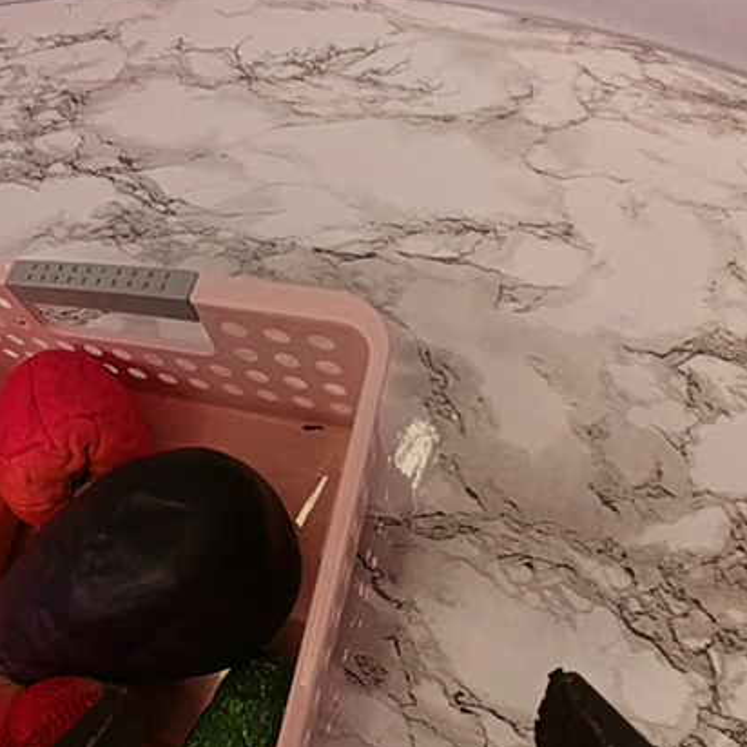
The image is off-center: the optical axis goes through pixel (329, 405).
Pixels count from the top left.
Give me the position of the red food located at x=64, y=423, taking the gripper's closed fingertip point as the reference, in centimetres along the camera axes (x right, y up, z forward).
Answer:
(-9.4, 4.5, 11.1)
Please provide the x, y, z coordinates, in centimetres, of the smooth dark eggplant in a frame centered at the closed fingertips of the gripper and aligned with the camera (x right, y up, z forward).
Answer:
(-4.7, 0.3, 7.4)
